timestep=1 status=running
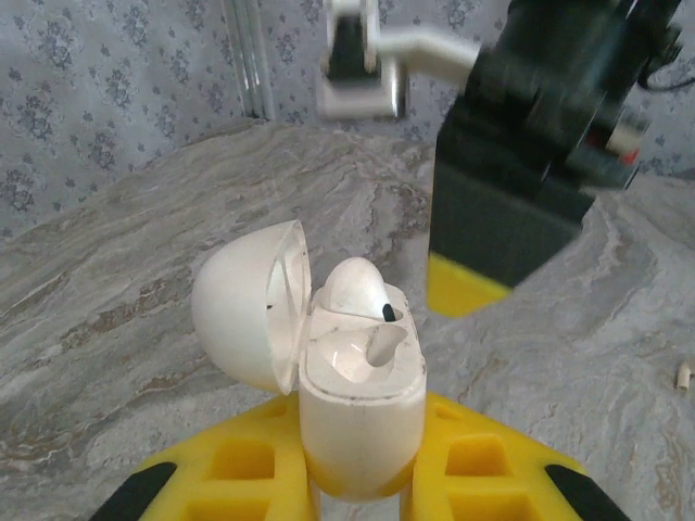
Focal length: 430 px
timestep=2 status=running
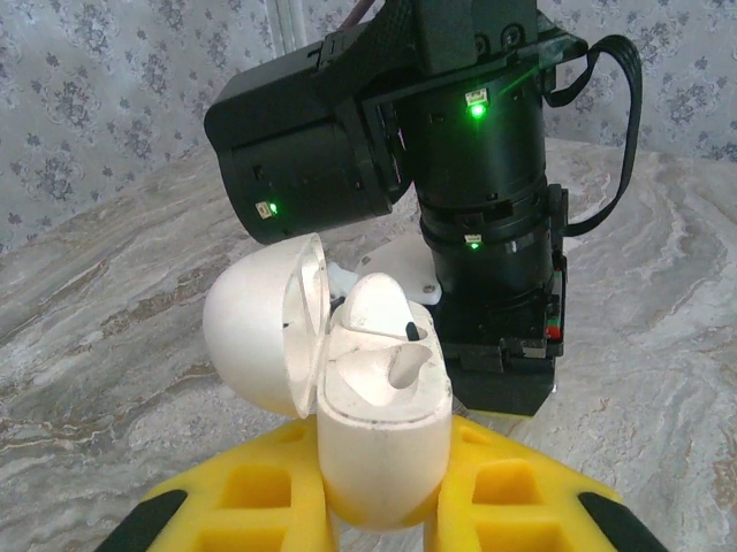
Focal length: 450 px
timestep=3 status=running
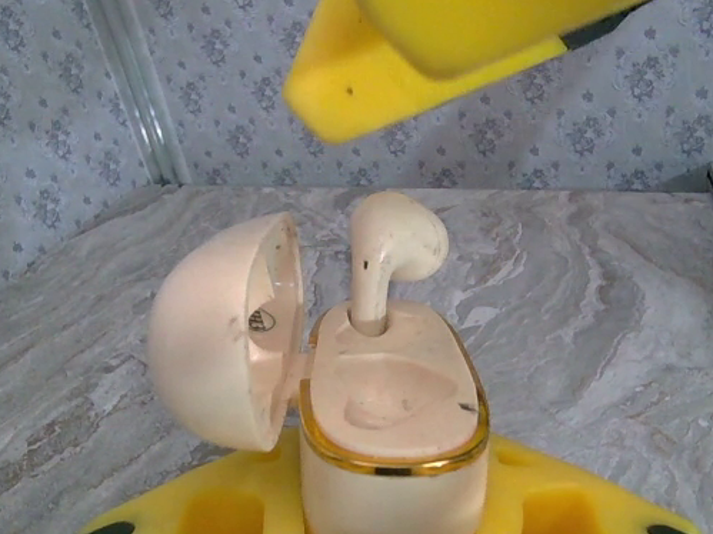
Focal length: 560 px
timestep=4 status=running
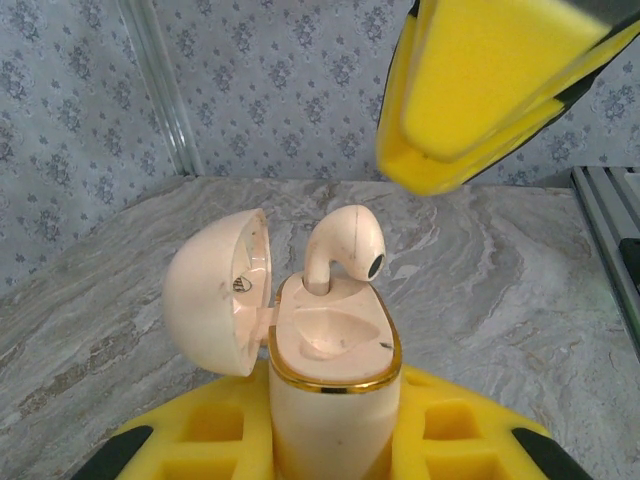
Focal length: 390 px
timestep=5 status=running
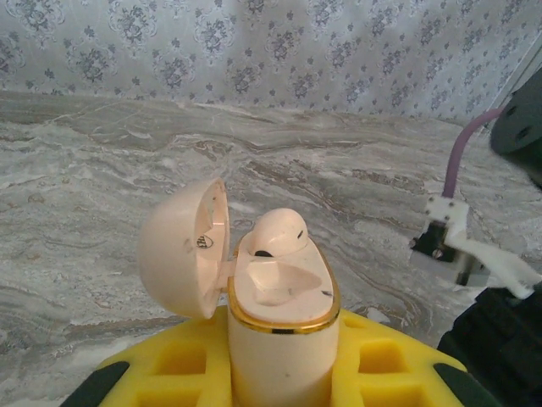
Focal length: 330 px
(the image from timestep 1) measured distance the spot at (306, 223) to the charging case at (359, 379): 40.6cm
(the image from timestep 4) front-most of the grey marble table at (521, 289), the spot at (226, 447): the spot at (226, 447)
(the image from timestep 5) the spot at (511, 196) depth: 54.8cm
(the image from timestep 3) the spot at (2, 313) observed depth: 56.3cm
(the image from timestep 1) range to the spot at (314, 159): 59.4cm
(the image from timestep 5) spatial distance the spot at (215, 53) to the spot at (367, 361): 54.8cm
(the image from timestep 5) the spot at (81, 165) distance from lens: 36.8cm
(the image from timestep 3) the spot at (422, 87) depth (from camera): 7.2cm
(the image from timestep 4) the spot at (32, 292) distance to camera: 50.3cm
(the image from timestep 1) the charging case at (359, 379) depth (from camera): 6.7cm
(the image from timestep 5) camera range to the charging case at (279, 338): 5.5cm
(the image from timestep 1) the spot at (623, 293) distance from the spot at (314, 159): 40.6cm
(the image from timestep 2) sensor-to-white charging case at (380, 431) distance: 5.8cm
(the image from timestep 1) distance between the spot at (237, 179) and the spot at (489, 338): 38.1cm
